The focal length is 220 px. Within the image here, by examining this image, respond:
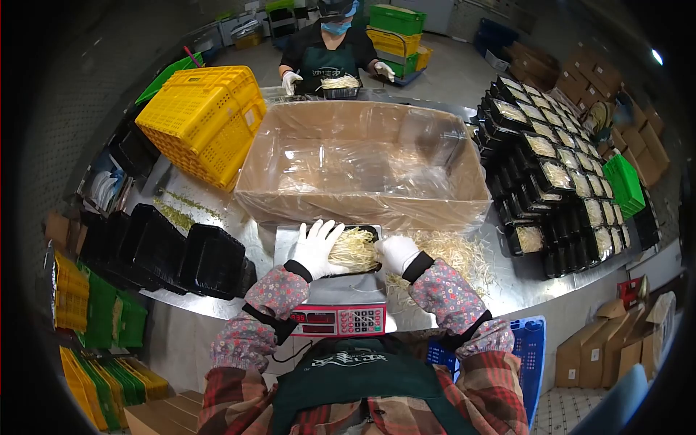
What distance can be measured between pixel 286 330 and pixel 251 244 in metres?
0.387

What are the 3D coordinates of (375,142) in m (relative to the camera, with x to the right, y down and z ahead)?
(0.076, -0.302, 0.888)

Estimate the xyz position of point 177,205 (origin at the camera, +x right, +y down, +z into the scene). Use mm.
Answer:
(-776, -43, 736)

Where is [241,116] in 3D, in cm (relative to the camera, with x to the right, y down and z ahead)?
(-40.1, -34.1, 64.7)

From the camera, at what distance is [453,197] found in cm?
78.8

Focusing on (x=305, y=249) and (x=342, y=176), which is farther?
(x=342, y=176)

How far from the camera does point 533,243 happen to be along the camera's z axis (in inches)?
25.78

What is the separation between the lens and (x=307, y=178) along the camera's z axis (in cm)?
79.3

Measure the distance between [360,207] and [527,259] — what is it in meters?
0.694

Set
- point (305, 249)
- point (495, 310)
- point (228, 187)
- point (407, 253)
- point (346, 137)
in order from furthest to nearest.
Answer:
point (346, 137) → point (228, 187) → point (495, 310) → point (305, 249) → point (407, 253)

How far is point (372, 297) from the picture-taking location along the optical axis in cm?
52.9

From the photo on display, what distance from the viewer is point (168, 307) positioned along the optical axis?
3.543 feet

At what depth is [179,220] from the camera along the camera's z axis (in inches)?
27.54

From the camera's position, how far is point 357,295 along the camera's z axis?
0.527 meters

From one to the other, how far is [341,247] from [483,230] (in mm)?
563

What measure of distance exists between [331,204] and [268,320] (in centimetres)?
32.4

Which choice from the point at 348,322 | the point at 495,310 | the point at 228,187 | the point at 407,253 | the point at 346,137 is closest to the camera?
the point at 407,253

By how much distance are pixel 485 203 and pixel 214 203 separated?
950 mm

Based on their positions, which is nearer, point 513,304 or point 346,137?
point 513,304

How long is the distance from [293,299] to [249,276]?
342 millimetres

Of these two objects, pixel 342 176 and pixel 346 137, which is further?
pixel 346 137

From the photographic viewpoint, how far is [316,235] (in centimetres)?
51.5

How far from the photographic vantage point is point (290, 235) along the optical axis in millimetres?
601
